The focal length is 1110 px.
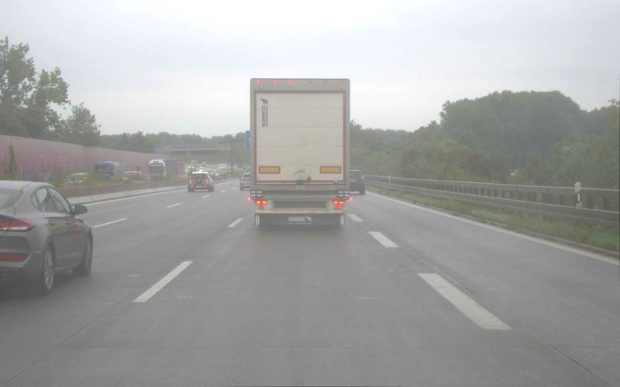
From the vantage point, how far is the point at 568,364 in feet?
29.7

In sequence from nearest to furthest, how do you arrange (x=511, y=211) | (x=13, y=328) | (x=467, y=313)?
(x=13, y=328) → (x=467, y=313) → (x=511, y=211)

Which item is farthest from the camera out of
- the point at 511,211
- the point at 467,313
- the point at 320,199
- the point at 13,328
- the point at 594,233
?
the point at 511,211

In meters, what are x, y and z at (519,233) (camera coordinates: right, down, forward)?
(5.33, 1.09, 27.87)

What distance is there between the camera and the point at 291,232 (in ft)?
91.0

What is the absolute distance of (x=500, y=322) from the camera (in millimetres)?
11355

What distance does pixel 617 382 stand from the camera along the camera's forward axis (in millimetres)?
8159

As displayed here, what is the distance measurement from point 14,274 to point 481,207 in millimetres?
28022

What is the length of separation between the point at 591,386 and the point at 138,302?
659 cm

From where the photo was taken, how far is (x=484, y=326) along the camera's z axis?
11148 millimetres

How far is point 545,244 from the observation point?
2364cm

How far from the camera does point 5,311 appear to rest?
38.4 ft

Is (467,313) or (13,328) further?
(467,313)

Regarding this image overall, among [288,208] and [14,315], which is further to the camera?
[288,208]

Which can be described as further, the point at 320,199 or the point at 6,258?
the point at 320,199

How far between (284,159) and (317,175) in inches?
36.7

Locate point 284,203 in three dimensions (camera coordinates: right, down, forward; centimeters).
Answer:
(-60, 34, 2777)

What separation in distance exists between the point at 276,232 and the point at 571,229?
7295mm

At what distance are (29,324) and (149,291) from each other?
3.19 meters

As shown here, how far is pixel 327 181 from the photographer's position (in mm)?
27776

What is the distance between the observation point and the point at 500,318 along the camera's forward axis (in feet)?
38.2

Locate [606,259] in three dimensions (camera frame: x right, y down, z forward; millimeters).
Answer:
(5272, 1226, 19526)

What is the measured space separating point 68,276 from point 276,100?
13896mm
